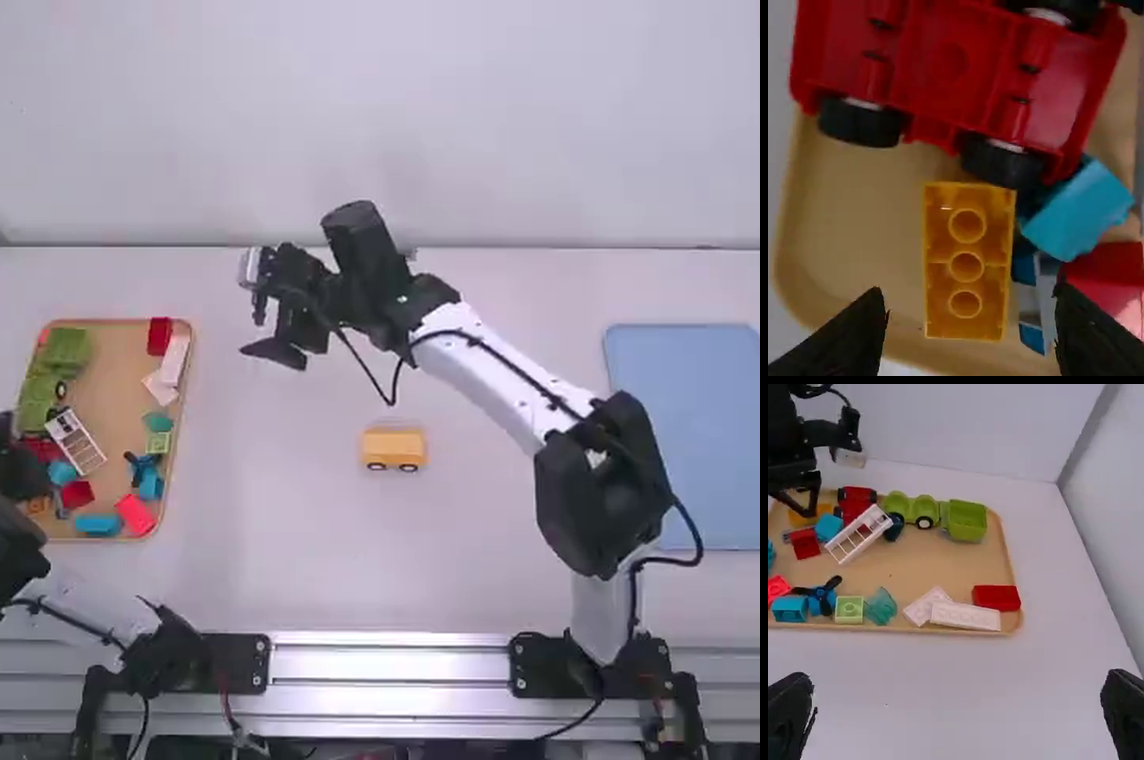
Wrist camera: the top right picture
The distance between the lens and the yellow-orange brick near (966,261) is 117 millimeters.
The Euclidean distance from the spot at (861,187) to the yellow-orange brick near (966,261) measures 57 millimeters.
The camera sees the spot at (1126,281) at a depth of 106 millimeters.
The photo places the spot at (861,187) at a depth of 136 millimeters.
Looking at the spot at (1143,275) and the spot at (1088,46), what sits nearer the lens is the spot at (1088,46).
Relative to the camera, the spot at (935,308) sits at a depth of 122 millimeters.
